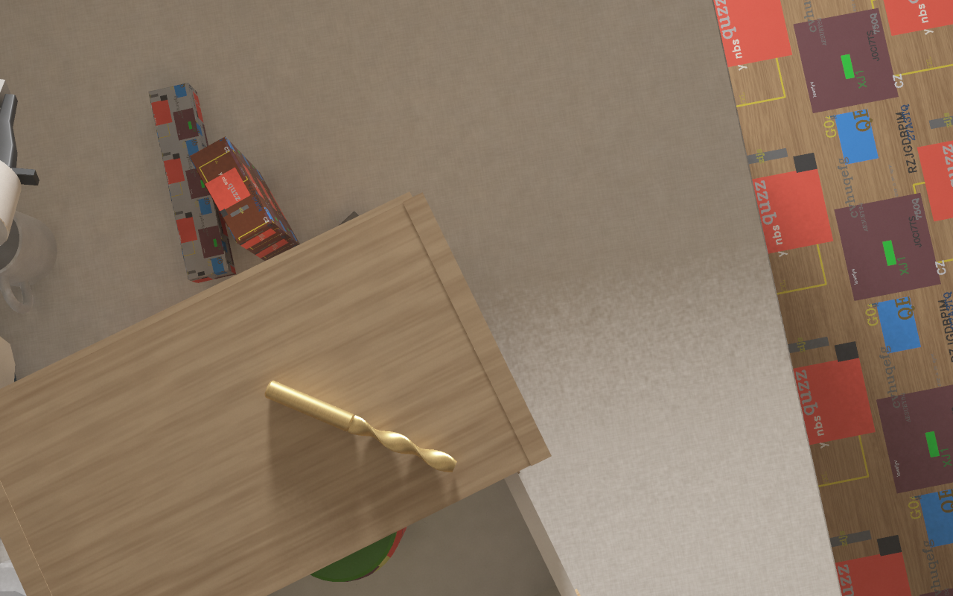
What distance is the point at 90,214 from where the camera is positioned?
51.38 inches

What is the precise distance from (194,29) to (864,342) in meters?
1.348

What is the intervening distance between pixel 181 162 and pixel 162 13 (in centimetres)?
18.4

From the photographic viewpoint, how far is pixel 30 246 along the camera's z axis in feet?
4.012

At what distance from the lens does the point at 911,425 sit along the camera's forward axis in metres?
2.125

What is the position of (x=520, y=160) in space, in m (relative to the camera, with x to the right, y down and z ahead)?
(0.048, -0.151, 1.311)

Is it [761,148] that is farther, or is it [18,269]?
[761,148]

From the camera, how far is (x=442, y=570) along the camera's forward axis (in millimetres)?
744

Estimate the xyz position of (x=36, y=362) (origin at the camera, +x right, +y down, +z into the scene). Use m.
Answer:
(-0.476, 0.070, 1.292)

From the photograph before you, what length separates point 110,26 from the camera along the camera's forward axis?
1.322 meters

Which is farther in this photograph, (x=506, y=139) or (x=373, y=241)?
(x=506, y=139)

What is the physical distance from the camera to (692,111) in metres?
1.316

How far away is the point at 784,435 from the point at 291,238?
1.856ft

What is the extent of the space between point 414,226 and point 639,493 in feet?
2.379

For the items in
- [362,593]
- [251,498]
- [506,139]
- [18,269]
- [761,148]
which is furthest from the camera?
[761,148]

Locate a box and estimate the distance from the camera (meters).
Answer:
(243,200), 1.120 meters

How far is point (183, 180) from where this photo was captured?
4.152 ft

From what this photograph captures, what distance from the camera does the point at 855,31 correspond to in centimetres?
218.3
